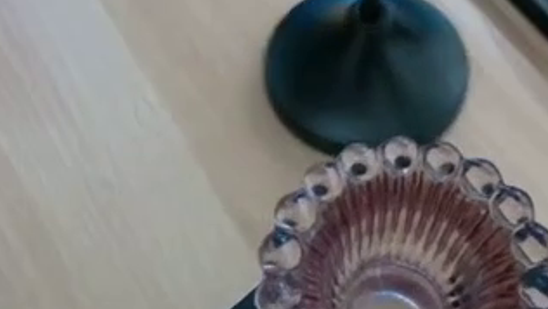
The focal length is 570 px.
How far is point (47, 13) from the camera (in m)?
0.205
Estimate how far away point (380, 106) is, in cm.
17.2
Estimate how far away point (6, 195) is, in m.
0.174
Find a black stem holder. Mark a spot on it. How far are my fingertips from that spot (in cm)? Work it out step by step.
Where the fingertips would meet: at (397, 296), depth ≈ 10.9 cm
Black stem holder: at (366, 63), depth ≈ 17.1 cm
Forward = object depth − fingertip depth = 17.1 − 10.9 = 6.2 cm
Right of the fingertips ≈ -0.3 cm
Down from the fingertips ≈ -6.0 cm
Straight-line distance = √(forward² + right² + down²) = √(6.2² + (-0.3)² + (-6.0)²) = 8.6 cm
